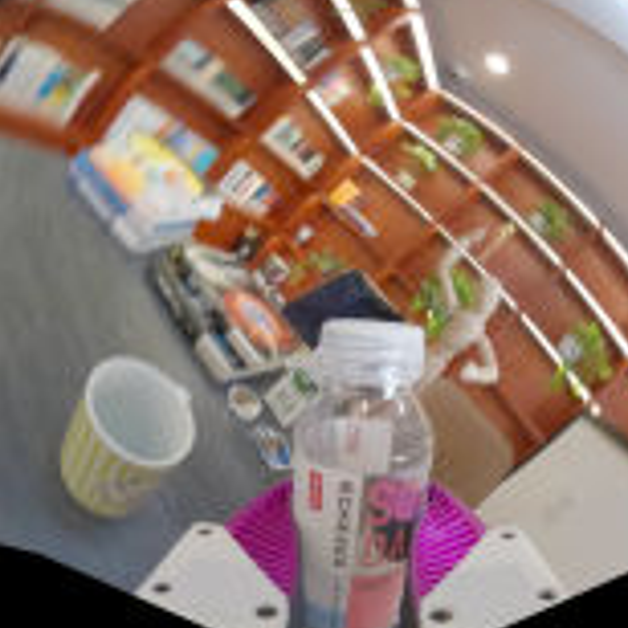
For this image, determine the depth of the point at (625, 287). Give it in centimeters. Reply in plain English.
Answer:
The camera sees the point at (625, 287) at a depth of 178.4 centimeters.
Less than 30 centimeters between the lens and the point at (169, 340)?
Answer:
no
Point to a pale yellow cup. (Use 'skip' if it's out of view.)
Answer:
(124, 438)
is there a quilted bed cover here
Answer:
no
